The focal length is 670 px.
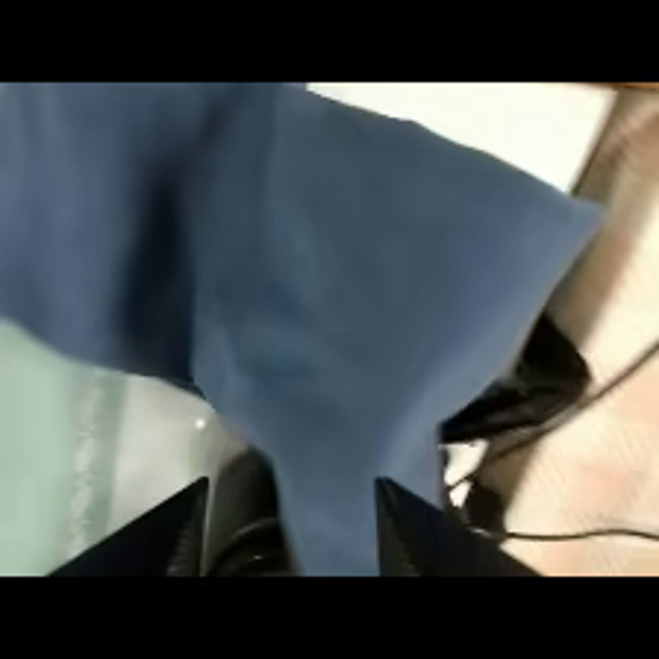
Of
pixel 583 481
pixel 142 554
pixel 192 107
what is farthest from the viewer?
pixel 583 481

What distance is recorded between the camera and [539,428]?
43.9cm

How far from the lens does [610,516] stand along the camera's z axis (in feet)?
1.555

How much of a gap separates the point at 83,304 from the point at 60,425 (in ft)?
0.307

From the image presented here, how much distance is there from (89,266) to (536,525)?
345 mm

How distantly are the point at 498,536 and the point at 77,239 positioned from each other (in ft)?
1.100

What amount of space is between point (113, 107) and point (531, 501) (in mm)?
361

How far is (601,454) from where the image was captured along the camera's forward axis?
453 millimetres

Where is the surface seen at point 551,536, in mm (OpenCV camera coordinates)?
(188, 121, 478)

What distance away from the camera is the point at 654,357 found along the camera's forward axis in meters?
0.427

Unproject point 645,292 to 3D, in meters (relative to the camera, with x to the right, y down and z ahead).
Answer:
(0.218, -0.045, 0.410)

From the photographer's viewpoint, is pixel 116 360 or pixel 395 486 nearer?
pixel 395 486

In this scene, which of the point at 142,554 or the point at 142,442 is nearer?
the point at 142,554

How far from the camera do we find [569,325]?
0.417 meters

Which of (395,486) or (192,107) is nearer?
(395,486)

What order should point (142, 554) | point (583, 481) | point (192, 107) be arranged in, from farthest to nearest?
point (583, 481), point (192, 107), point (142, 554)

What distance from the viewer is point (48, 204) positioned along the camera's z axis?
0.338m

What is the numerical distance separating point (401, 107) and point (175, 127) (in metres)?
0.120

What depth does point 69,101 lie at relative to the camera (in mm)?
318

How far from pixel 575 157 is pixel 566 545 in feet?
0.885

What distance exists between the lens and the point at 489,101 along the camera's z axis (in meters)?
0.358

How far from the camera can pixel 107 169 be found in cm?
33.2

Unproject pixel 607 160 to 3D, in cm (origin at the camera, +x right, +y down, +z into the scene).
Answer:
(17.9, -11.5, 37.8)
